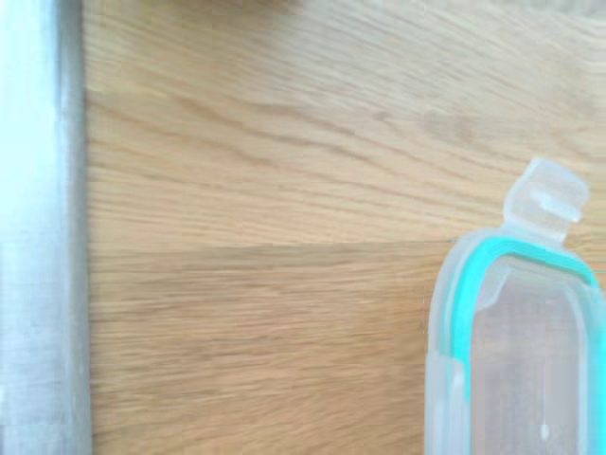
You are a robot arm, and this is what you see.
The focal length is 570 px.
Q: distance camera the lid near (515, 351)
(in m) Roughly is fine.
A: 0.23 meters
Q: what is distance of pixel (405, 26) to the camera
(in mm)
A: 227 millimeters
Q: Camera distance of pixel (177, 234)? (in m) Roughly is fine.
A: 0.18 meters
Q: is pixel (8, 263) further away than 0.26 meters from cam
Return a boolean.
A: False
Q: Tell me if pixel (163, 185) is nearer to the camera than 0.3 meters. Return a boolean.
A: True
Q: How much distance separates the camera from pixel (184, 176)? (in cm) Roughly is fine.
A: 19 centimeters
